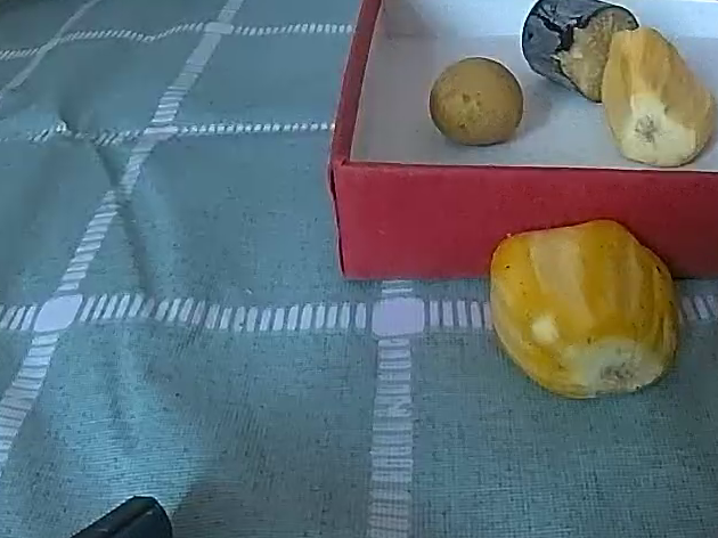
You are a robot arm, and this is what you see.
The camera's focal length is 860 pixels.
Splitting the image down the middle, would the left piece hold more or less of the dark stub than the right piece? less
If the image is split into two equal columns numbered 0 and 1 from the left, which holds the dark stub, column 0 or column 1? column 1
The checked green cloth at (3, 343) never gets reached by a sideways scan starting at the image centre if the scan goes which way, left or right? right
